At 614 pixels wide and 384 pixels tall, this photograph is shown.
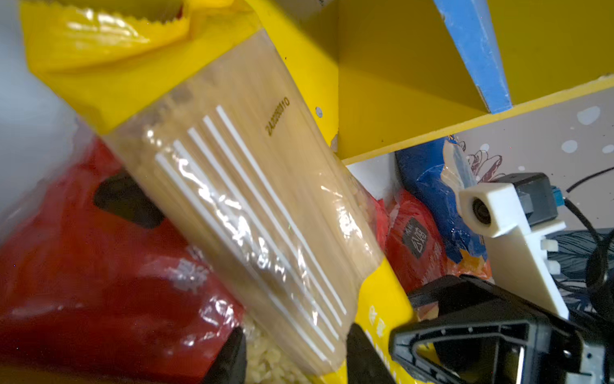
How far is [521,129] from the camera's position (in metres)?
0.619

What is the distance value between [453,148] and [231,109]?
0.381m

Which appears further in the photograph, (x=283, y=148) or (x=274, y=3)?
(x=274, y=3)

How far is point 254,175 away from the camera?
9.4 cm

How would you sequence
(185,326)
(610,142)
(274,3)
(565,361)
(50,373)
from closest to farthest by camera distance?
(50,373), (185,326), (565,361), (274,3), (610,142)

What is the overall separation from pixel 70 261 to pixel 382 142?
212 millimetres

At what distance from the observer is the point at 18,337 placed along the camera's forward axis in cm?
7.8

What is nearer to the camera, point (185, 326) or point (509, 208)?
point (185, 326)

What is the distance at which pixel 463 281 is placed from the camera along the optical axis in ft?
0.734

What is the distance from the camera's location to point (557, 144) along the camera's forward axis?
0.576 m

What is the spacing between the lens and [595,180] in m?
0.534

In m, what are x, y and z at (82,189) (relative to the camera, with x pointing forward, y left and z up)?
(0.095, 0.081, 0.001)

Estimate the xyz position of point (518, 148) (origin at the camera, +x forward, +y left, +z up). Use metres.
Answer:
(0.619, -0.462, 0.091)

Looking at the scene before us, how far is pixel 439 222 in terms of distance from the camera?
0.334 metres

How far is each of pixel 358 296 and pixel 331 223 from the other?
41mm

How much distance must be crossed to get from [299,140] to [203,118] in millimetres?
47

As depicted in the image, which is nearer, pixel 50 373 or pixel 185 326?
pixel 50 373

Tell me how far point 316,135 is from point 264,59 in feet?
0.130

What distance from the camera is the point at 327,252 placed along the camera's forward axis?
0.409ft

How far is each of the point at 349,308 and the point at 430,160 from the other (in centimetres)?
27.6

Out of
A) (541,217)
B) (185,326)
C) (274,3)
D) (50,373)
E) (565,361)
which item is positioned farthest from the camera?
(274,3)

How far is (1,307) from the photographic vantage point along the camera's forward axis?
0.077 meters

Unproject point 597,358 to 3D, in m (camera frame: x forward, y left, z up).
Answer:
(0.158, -0.155, -0.083)
